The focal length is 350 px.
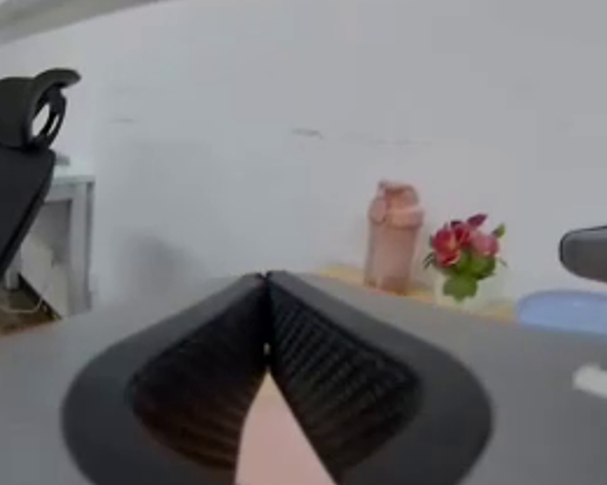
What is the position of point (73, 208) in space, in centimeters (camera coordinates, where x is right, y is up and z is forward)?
(-74.9, 6.5, 102.3)

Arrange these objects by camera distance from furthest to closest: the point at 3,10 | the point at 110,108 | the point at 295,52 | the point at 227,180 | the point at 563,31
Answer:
the point at 3,10 > the point at 110,108 > the point at 227,180 > the point at 295,52 > the point at 563,31

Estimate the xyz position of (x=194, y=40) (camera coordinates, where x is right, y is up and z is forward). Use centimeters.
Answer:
(-27.0, 49.2, 73.8)

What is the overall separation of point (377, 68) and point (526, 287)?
1.486ft

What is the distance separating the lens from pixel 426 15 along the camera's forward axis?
50.8cm

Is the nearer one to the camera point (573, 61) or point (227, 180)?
point (573, 61)

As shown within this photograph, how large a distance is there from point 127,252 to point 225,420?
1045 mm

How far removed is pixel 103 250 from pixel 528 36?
4.145 feet

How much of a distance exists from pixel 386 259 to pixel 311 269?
20.9cm

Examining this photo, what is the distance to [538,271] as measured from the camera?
552 millimetres

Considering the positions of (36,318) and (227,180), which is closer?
(227,180)

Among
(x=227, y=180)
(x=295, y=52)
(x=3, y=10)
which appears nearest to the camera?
(x=295, y=52)

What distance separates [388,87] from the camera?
1.888ft

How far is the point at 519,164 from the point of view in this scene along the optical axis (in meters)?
0.522

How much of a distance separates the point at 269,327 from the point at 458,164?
1.767ft

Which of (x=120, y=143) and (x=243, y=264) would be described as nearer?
(x=243, y=264)

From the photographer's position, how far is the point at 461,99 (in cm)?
53.1

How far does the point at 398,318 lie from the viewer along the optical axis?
9.3 cm

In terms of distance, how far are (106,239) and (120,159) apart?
0.281 metres

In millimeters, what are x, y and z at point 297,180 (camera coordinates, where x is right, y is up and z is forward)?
(-10, 122, 702)

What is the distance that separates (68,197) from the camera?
0.994m

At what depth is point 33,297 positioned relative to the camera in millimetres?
1477

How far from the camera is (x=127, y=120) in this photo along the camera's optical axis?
3.010 feet
